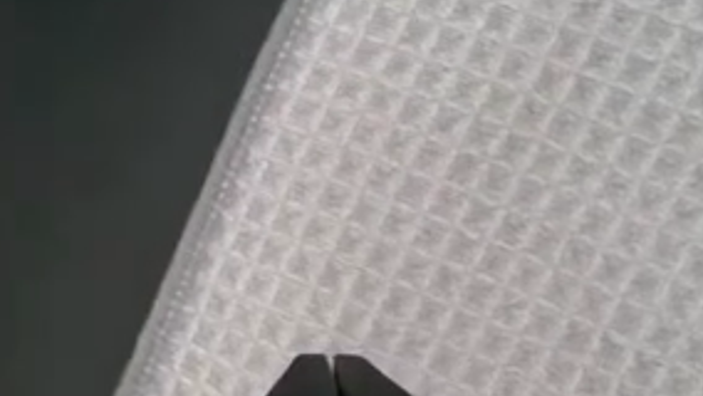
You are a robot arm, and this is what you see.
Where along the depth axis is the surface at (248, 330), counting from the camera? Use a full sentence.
The depth at the surface at (248, 330) is 16.8 centimeters.

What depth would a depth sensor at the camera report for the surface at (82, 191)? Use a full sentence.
The distance from the camera to the surface at (82, 191) is 17.3 centimeters.

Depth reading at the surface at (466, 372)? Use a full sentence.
The camera sees the surface at (466, 372) at a depth of 16.3 centimeters.

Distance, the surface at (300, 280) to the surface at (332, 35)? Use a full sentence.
The real-world distance between the surface at (300, 280) and the surface at (332, 35) is approximately 5.1 centimeters.

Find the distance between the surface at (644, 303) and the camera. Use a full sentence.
The depth at the surface at (644, 303) is 15.9 centimeters.

